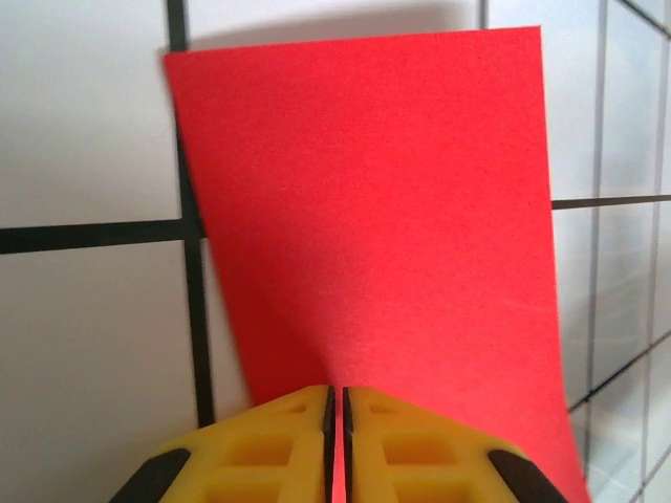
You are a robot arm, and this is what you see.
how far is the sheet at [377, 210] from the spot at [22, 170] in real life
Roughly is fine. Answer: 7 cm
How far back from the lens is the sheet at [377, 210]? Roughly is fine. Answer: 10 cm
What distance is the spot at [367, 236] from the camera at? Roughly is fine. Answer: 10 cm
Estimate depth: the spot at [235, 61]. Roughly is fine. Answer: 8 cm
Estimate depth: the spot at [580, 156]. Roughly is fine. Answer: 19 cm
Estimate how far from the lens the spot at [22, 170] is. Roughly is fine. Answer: 6 cm
